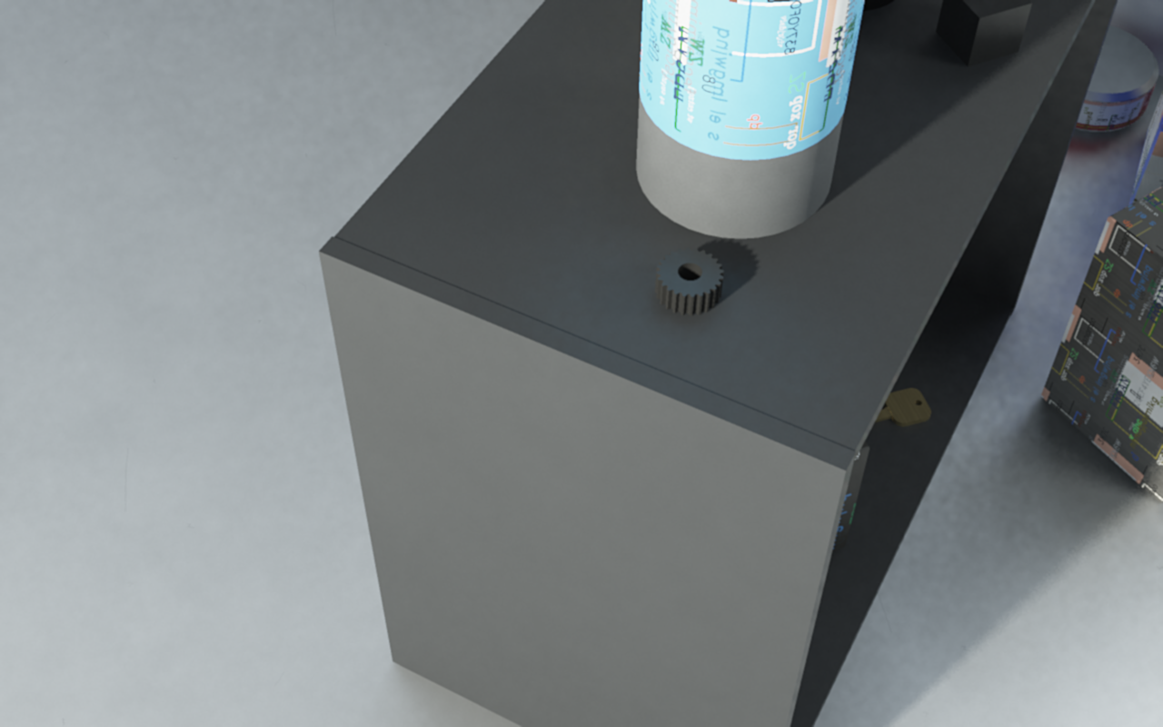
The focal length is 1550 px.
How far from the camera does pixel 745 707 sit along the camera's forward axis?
0.657m

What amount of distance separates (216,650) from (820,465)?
42.1 cm

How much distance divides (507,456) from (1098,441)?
43.9cm

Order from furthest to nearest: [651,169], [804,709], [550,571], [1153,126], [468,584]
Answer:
1. [1153,126]
2. [804,709]
3. [468,584]
4. [550,571]
5. [651,169]

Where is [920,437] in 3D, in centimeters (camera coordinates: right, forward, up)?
(19.7, 89.5, -4.3)

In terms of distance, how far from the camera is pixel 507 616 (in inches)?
27.85

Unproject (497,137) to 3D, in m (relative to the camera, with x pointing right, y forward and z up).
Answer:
(-0.033, 0.613, 0.089)

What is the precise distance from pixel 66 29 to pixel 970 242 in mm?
672

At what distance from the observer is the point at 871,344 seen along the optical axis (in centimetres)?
54.5

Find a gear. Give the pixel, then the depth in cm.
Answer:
(689,281), 55.0 cm

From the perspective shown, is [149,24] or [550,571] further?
[149,24]

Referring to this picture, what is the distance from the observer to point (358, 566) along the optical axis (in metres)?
0.848

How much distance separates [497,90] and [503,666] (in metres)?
0.283

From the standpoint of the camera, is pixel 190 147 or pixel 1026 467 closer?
pixel 1026 467

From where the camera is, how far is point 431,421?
0.618 m

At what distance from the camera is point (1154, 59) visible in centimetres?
107.5

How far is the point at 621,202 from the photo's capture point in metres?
0.590

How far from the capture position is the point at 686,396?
52.9cm
